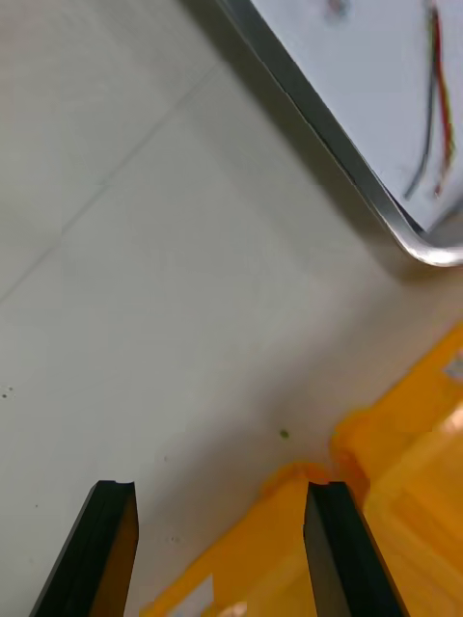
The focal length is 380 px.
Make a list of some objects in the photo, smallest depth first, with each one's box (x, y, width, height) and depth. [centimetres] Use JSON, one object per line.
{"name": "yellow plastic bin", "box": [332, 324, 131, 293], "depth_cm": 20.1}
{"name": "yellow plastic bin", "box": [141, 463, 189, 154], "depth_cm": 21.7}
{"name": "red wire", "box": [433, 7, 20, 189], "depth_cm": 22.5}
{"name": "metal tray", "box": [217, 0, 246, 267], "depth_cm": 24.4}

